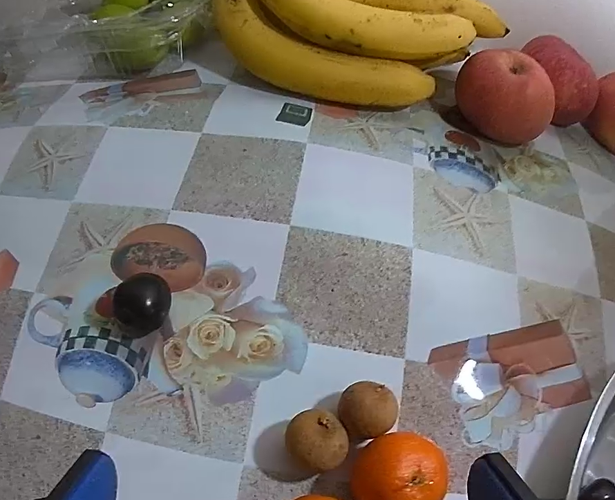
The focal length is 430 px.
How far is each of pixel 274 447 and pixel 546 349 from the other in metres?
0.155

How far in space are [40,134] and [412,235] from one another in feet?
0.855

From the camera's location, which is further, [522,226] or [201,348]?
[522,226]

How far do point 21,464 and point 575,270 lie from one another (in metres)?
0.332

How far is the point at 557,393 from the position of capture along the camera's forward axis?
0.627 feet

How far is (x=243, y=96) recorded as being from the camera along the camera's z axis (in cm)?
28.3

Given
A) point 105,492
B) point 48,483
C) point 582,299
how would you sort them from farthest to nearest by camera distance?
point 582,299
point 48,483
point 105,492

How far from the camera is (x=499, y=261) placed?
0.749 feet

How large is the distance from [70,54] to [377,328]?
0.334m

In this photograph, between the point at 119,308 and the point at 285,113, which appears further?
the point at 285,113

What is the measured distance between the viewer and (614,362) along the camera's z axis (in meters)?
0.203

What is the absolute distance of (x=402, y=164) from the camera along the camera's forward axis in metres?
0.257

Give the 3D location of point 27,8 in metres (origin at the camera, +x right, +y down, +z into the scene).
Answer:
(-0.254, -0.247, 0.292)

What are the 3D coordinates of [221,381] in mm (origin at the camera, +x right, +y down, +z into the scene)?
(-39, 59, 183)

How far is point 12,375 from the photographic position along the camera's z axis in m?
0.173

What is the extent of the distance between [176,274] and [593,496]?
0.244 meters

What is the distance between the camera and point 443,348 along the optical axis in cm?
19.8

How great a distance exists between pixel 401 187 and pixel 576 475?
0.593 feet

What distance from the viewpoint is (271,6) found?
258 millimetres

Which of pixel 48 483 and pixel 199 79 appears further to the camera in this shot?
pixel 199 79

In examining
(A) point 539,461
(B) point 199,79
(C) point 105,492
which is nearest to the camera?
(C) point 105,492

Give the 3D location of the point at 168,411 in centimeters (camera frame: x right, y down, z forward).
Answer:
(-6.3, 7.1, 17.4)

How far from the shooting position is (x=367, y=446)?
0.506 ft
